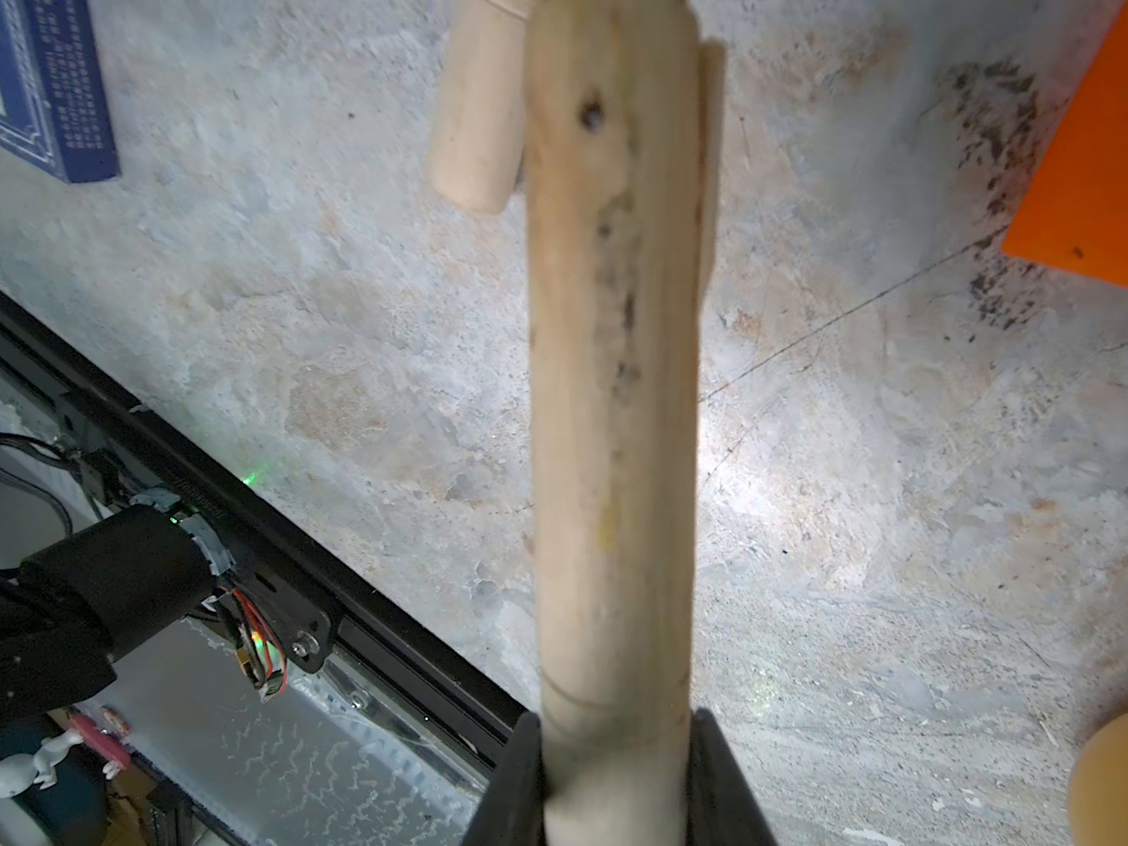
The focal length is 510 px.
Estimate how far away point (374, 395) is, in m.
0.214
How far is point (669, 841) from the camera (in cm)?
6.6
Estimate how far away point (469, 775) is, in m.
0.313
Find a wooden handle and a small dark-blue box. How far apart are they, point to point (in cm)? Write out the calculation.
Wooden handle: at (613, 798), depth ≈ 6.9 cm
Small dark-blue box: at (19, 51), depth ≈ 17.8 cm
Difference in the image plane ≈ 27.1 cm
Depth difference = 17.8 - 6.9 = 10.9 cm
Total distance = √(difference in the image plane² + depth difference²) = √(27.1² + 10.9²) = 29.2 cm
